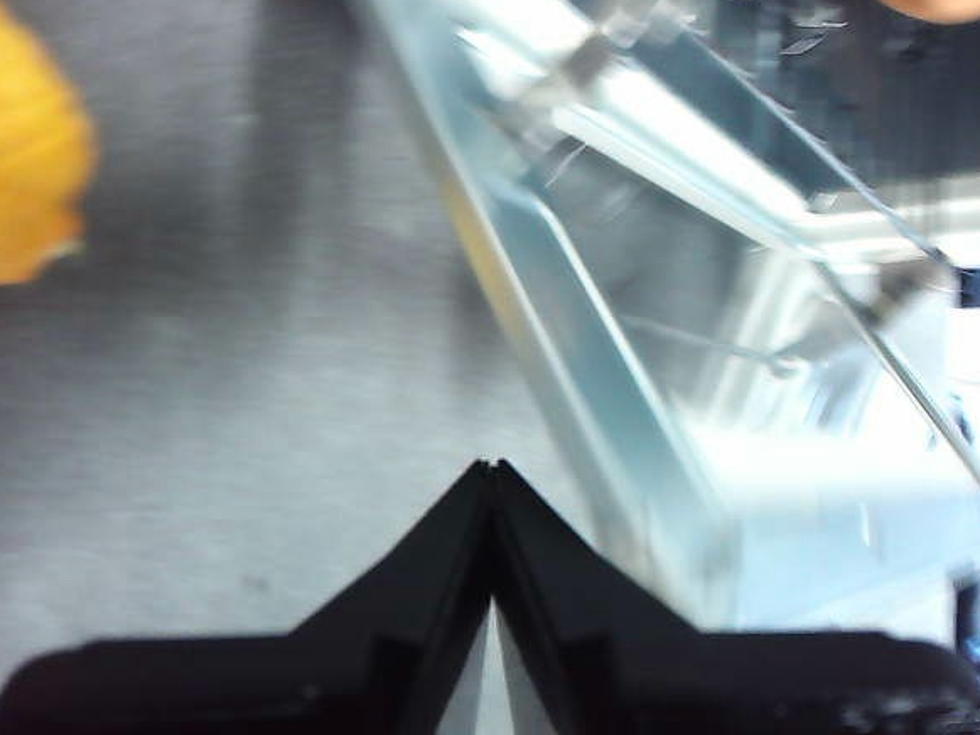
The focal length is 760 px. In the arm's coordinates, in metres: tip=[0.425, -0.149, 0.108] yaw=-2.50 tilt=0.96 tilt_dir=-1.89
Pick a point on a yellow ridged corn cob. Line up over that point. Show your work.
Yellow ridged corn cob: pixel (17, 140)
Going straight down, the gripper lands at: (199, 490)
Offset right in the image ≈ -0.053 m
Offset up in the image ≈ 0.062 m
Image right, in the arm's axes = (cos(yaw), sin(yaw)) = (cos(-2.50), sin(-2.50)) = (-0.801, -0.598)
Image up, in the arm's axes = (-sin(yaw), cos(yaw)) = (0.598, -0.801)
Move = offset right × image right + offset up × image up = -0.053 × (-0.801, -0.598) + 0.062 × (0.598, -0.801) = (0.080, -0.018) m
Goal = tip + move = (0.425, -0.149) + (0.080, -0.018) = (0.505, -0.167) m
Distance to move = √(0.080² + (-0.018)²) = 0.082 m
Already lined up (within 0.02 m)? 0.082 ≥ 0.02, so no
